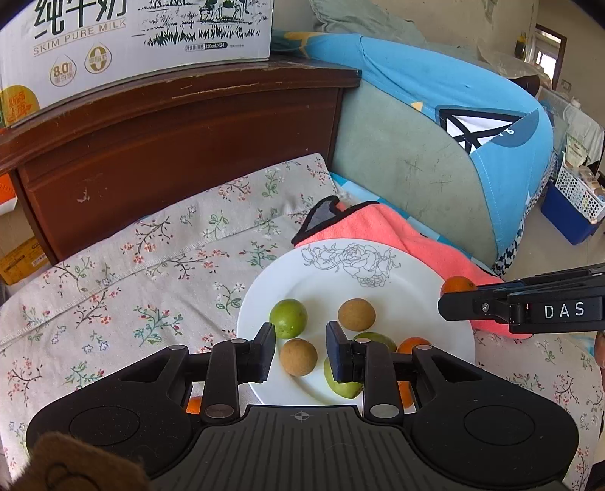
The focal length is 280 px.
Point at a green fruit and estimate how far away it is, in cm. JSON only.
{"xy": [288, 318], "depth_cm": 20.4}
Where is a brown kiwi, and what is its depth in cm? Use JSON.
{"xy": [298, 357], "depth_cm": 18.7}
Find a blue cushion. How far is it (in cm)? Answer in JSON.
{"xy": [453, 113], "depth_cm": 27.8}
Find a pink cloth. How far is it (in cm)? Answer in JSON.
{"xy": [378, 226], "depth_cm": 30.1}
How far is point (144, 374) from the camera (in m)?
0.076
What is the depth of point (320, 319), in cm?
23.4
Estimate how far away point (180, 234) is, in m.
0.282
